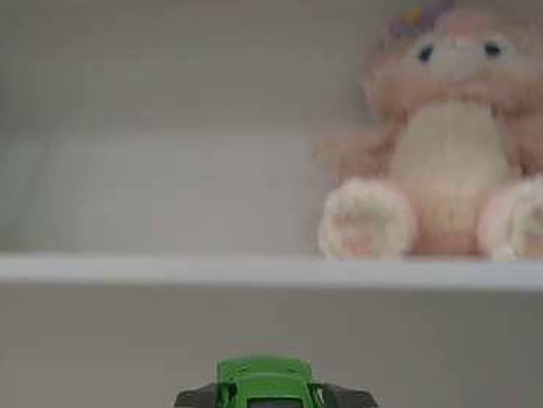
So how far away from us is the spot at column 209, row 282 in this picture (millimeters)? 418
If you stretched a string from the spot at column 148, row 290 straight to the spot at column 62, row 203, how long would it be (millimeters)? 149
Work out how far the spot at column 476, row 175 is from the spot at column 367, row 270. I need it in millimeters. 154
